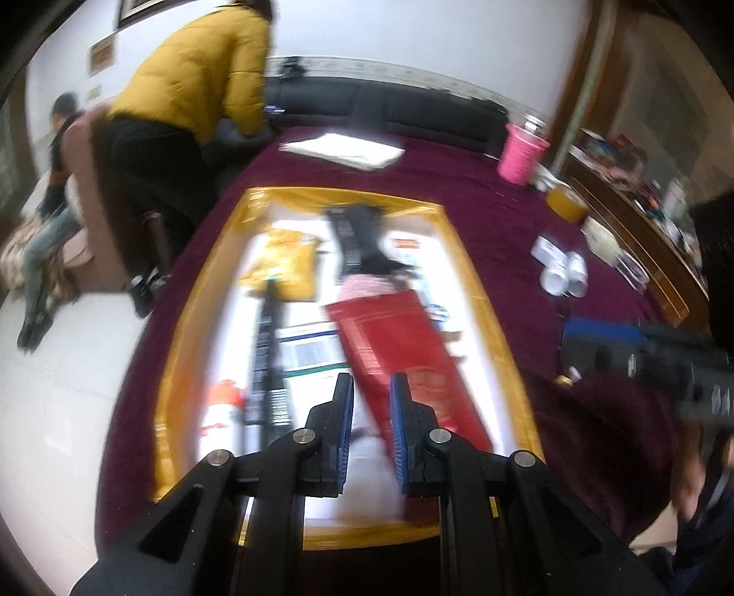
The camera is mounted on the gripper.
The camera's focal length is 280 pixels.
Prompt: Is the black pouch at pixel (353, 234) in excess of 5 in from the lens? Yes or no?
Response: yes

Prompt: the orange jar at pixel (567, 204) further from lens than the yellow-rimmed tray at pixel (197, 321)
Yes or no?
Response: yes

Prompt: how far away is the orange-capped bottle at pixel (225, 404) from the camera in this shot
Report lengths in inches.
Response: 6.0 in

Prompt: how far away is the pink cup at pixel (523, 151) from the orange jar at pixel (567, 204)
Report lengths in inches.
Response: 6.3 in

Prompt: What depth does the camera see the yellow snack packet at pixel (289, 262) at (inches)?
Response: 9.2 in

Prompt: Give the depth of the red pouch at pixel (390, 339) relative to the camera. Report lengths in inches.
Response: 7.3 in

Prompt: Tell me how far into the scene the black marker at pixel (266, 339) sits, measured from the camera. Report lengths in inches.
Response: 7.1 in

